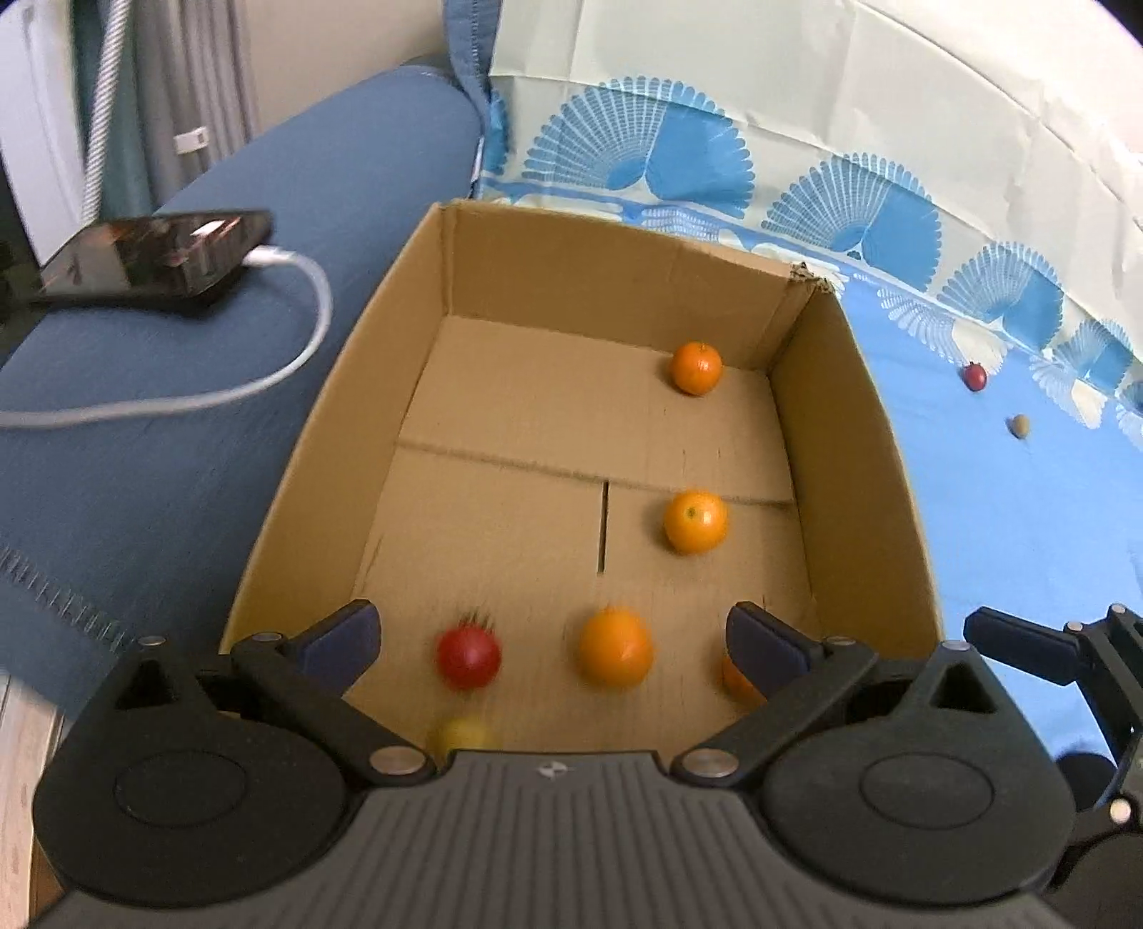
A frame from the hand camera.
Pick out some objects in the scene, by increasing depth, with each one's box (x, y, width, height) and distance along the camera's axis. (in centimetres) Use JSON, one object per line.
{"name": "blue chair", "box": [0, 65, 481, 651], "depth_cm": 14.6}
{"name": "yellow round fruit", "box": [431, 717, 68, 45], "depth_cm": 21.4}
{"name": "red round fruit", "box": [436, 614, 65, 76], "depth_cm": 23.0}
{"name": "orange fruit", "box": [578, 607, 76, 81], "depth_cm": 23.6}
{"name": "orange fruit", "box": [721, 653, 43, 54], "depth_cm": 24.8}
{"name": "orange fruit", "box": [663, 490, 65, 64], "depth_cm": 28.4}
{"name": "cardboard box", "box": [224, 202, 715, 555], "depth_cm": 34.6}
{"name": "orange fruit", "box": [670, 342, 53, 54], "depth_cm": 35.9}
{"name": "red round fruit", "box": [962, 362, 25, 30], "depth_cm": 47.8}

